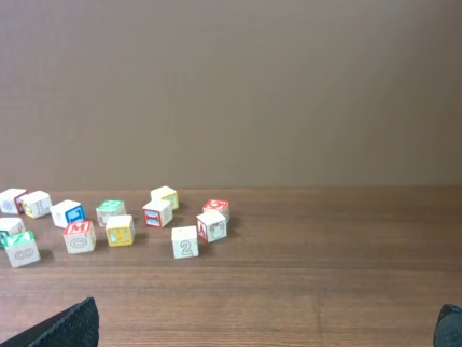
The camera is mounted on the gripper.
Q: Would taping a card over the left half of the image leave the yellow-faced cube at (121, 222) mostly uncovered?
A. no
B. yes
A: A
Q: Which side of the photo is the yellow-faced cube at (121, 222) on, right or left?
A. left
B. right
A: A
